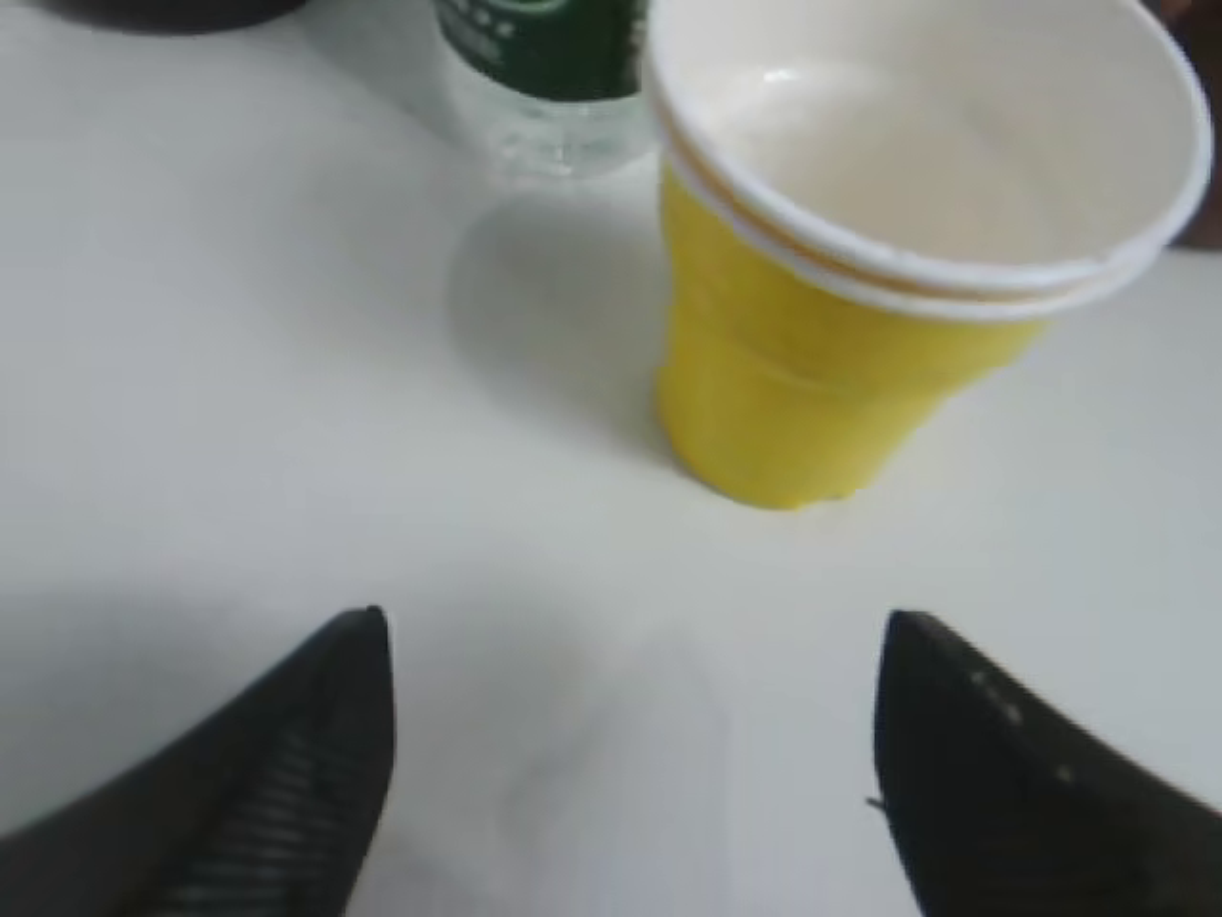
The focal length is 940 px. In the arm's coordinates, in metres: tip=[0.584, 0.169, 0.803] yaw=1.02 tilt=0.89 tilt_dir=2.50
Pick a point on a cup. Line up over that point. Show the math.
Cup: at (905, 180)
Spot straight below the gripper: (604, 757)
Offset right in the picture: about 0.040 m
Offset up in the picture: about 0.075 m
Picture right, in the arm's axes = (cos(yaw), sin(yaw)) = (cos(1.02), sin(1.02)) = (0.523, 0.852)
Picture up, in the arm's axes = (-sin(yaw), cos(yaw)) = (-0.852, 0.523)
Move = offset right * picture right + offset up * picture up = 0.040 * (0.523, 0.852) + 0.075 * (-0.852, 0.523) = (-0.043, 0.073) m
Goal = tip + move = (0.584, 0.169) + (-0.043, 0.073) = (0.541, 0.242) m
Length of the move = sqrt((-0.043)^2 + 0.073^2) = 0.085 m
Lined up already (within 0.02 m)? 0.085 >= 0.02, so no
